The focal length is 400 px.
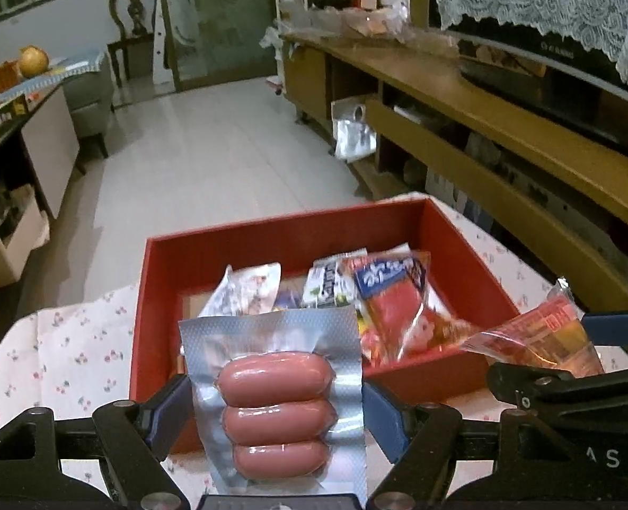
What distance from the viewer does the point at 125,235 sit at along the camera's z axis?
1.001 metres

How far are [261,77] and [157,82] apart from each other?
0.816 metres

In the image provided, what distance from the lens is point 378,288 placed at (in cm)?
31.9

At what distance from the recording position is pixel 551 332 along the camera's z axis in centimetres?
16.4

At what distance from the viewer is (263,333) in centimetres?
14.8

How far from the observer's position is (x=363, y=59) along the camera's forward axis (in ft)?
2.732

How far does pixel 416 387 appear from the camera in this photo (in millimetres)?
264

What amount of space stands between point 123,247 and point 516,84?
1001 mm

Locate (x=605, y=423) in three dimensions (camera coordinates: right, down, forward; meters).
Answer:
(0.083, 0.043, 0.081)

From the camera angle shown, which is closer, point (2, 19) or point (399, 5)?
point (399, 5)

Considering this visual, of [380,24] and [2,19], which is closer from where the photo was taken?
[380,24]

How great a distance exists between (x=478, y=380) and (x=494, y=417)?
35 millimetres

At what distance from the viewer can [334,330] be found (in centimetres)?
14.8

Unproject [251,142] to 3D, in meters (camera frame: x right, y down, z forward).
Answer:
(-0.231, -0.433, 1.468)

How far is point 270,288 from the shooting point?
302 mm

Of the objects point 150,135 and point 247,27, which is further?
point 247,27

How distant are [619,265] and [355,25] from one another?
91.9 cm

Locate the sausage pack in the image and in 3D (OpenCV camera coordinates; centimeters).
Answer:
[274, 414], at (-1.4, 5.8, 13.7)
